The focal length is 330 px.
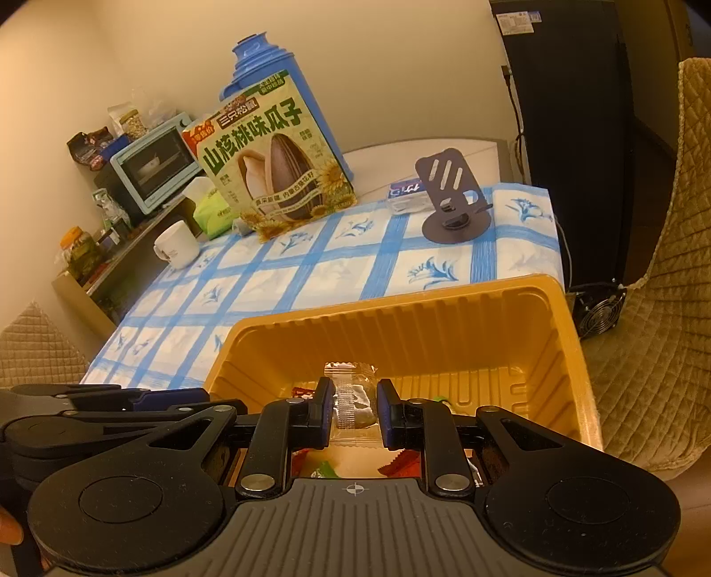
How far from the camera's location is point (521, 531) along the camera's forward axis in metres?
0.040

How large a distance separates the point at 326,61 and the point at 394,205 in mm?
851

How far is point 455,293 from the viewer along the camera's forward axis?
0.735ft

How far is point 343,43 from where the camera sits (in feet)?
2.779

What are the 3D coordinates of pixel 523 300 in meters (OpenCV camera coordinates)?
(0.114, -0.004, 0.206)

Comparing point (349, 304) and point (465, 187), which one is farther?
point (465, 187)

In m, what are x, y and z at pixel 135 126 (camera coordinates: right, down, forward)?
(-0.934, -0.768, 1.023)

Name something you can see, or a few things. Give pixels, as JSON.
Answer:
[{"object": "clear-wrapped snack", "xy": [351, 400]}]

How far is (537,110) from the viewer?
57.3 cm

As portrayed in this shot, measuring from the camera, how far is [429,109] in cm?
94.1

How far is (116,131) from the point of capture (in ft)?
3.552

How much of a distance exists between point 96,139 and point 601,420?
1983 millimetres

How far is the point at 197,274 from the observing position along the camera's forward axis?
61.1cm

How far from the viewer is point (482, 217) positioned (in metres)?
0.387

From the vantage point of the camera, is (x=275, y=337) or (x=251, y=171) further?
(x=251, y=171)

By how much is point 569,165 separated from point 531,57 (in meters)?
0.276

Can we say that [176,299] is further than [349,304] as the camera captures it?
Yes

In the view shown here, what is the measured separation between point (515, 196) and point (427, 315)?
0.903ft
